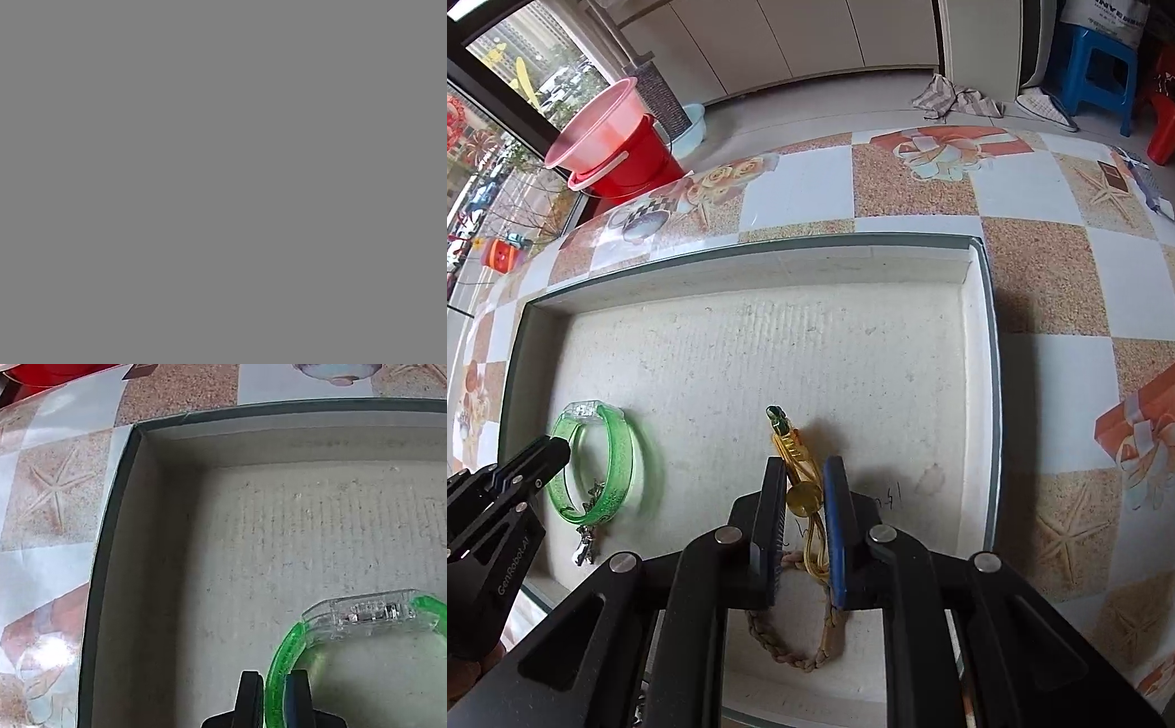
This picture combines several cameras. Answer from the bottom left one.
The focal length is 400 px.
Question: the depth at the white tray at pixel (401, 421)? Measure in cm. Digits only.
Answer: 14.0

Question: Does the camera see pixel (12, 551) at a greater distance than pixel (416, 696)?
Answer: yes

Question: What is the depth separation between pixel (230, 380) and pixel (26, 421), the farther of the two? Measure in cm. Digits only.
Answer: 3.2

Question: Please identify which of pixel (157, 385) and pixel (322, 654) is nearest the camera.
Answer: pixel (322, 654)

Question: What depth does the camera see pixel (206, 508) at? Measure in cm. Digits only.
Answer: 17.2

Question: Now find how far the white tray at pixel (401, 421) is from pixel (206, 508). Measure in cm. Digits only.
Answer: 8.8

